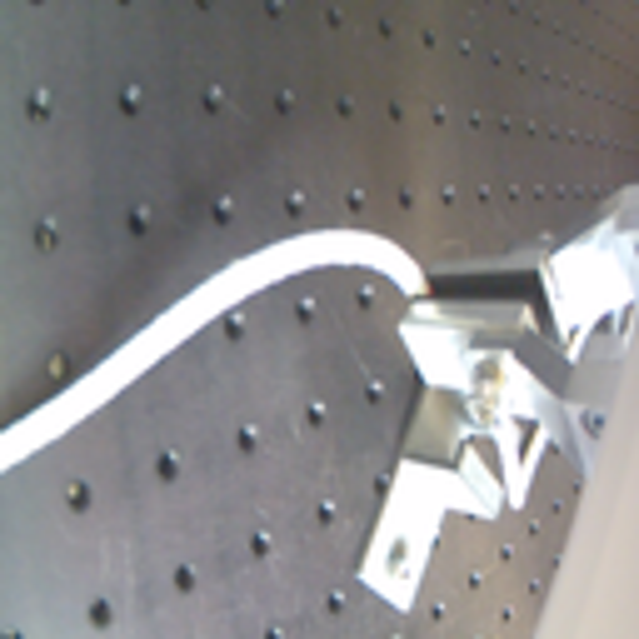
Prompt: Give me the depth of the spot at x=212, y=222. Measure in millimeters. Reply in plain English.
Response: The distance between the lens and the spot at x=212, y=222 is 135 millimeters.

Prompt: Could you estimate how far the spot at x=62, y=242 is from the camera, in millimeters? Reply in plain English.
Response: The spot at x=62, y=242 is at a depth of 112 millimeters.

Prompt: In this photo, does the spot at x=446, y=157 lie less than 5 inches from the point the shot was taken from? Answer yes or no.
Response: no

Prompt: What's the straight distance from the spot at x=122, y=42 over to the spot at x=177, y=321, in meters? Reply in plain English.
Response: Between the spot at x=122, y=42 and the spot at x=177, y=321, the distance is 0.056 meters.

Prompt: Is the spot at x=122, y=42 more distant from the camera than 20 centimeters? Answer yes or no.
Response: no

